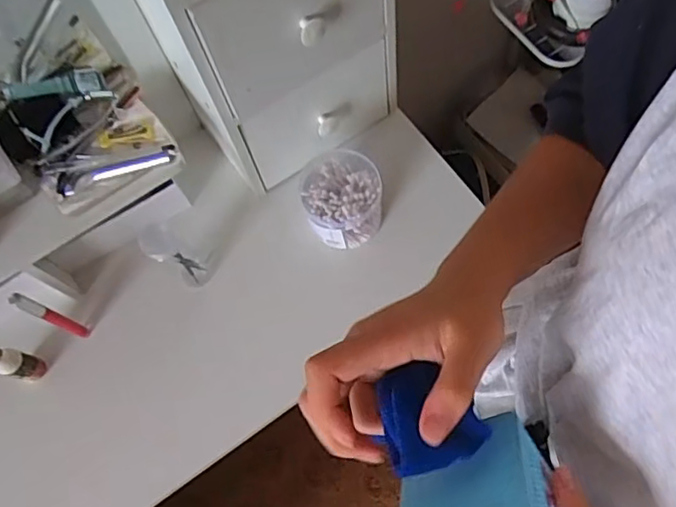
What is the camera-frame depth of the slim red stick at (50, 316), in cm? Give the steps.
Edges: (10, 297), (89, 335)
True size across the line of sight ≈ 9.8 cm
Apparent size = √((89 - 10)² + (335 - 297)²) = 88 px
Focal length ≈ 560 px
Distance from the camera = focal length × true size / apparent size = 560 × 9.8 / 88 = 62.4 cm
